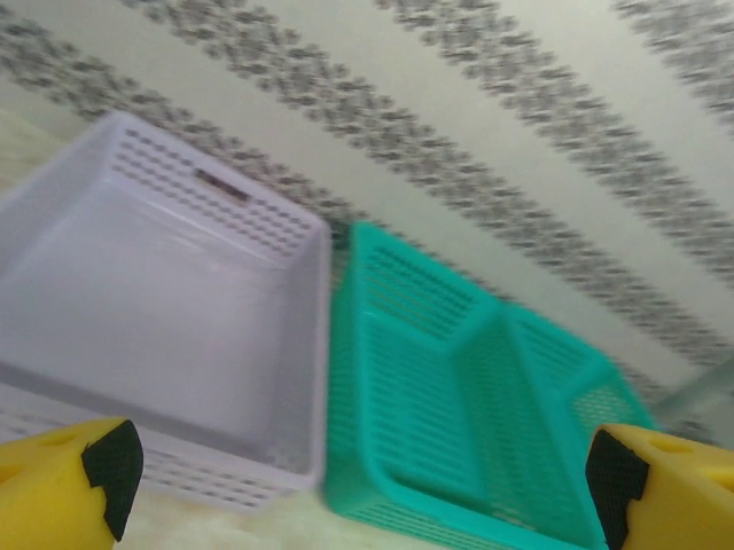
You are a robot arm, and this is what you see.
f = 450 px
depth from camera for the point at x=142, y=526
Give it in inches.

11.3 in

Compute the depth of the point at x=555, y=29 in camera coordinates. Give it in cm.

46.7 cm

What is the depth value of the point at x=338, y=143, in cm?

52.7 cm

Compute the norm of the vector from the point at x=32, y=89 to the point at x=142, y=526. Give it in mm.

450 mm

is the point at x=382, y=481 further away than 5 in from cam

yes

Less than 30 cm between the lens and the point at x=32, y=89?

no

